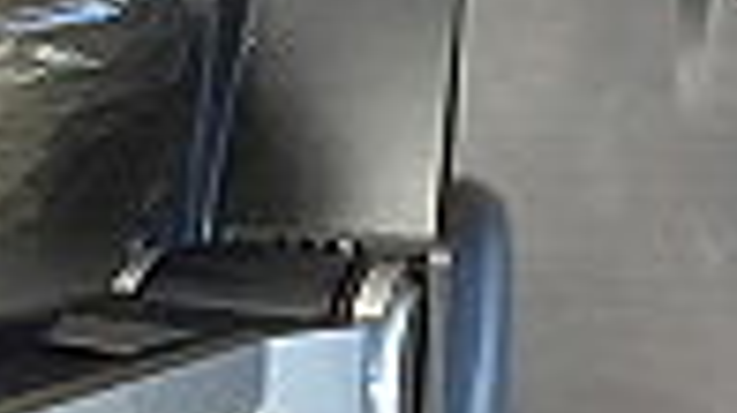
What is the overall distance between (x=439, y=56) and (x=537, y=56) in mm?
84

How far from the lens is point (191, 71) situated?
1.658 ft

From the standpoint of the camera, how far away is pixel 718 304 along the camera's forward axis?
0.373 m

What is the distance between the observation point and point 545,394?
1.258ft

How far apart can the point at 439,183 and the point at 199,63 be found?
205mm

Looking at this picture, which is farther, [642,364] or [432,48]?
[432,48]

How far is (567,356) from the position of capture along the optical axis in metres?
0.384

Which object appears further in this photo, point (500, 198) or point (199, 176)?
point (199, 176)

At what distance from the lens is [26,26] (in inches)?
12.00

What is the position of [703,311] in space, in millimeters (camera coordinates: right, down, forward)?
(176, 56, 374)

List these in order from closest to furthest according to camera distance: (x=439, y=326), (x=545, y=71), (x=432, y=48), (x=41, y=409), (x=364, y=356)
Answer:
1. (x=41, y=409)
2. (x=364, y=356)
3. (x=439, y=326)
4. (x=545, y=71)
5. (x=432, y=48)

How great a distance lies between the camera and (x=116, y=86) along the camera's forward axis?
1.154ft

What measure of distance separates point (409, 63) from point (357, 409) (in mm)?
261

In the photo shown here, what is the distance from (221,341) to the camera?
245mm

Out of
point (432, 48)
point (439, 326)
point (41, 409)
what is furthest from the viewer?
point (432, 48)

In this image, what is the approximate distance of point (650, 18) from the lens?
40.2cm

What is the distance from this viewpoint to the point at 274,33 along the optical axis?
0.533 meters

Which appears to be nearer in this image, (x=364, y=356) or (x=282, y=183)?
(x=364, y=356)

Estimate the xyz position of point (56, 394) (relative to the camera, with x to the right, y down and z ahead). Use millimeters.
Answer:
(-84, 51, 179)

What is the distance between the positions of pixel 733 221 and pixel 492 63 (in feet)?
0.523

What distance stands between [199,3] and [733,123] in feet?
1.214

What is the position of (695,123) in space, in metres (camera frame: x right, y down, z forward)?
(0.180, -0.046, 0.389)

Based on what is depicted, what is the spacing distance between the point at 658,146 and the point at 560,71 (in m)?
0.070
